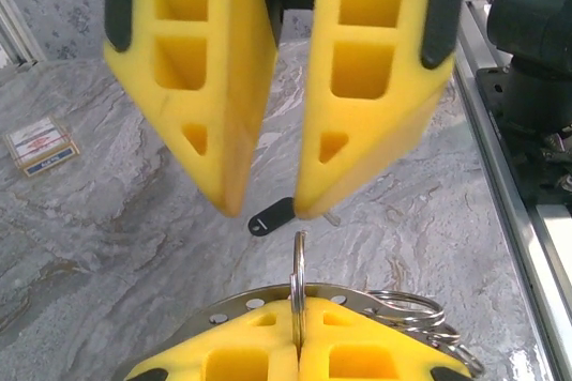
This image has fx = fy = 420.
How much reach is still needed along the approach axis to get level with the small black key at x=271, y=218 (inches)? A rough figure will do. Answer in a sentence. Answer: The forward distance from the fingertips along the tool axis to the small black key at x=271, y=218 is 9 in.
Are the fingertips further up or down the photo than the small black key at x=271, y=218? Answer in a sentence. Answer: In the photo, the fingertips appear further down.
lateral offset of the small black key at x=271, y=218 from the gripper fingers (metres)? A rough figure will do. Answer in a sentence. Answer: Lining my fingers up with the small black key at x=271, y=218 takes a sideways move of 0.02 m left.
